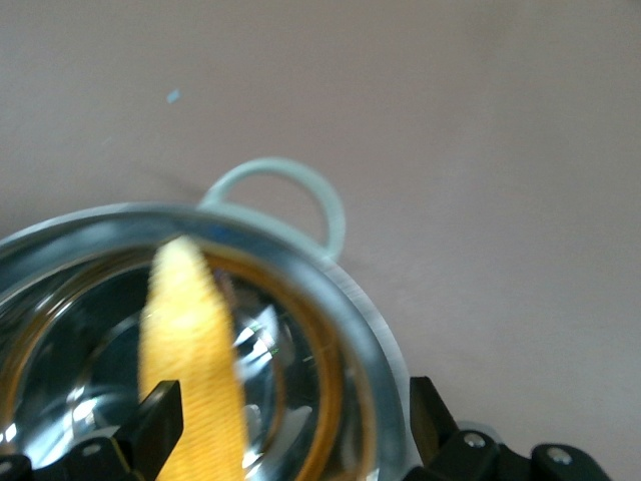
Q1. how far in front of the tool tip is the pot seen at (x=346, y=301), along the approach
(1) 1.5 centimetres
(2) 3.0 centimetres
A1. 2

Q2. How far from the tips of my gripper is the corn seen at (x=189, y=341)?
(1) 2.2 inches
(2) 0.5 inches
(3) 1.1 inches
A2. 1

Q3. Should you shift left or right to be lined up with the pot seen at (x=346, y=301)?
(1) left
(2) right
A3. 2

